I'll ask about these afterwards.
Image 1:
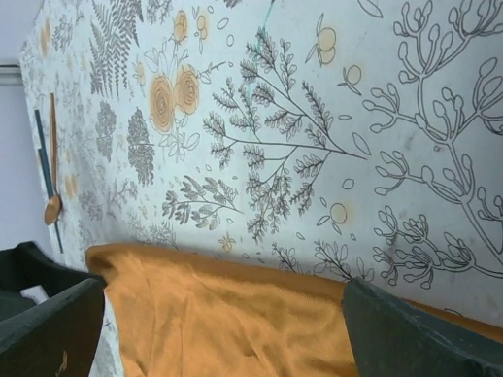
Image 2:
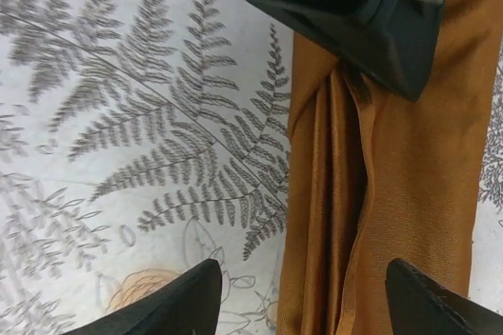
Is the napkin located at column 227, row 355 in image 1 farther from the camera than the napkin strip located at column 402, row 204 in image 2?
yes
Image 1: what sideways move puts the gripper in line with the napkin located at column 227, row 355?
right by 2mm
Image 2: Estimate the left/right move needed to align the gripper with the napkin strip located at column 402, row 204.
right by 42mm
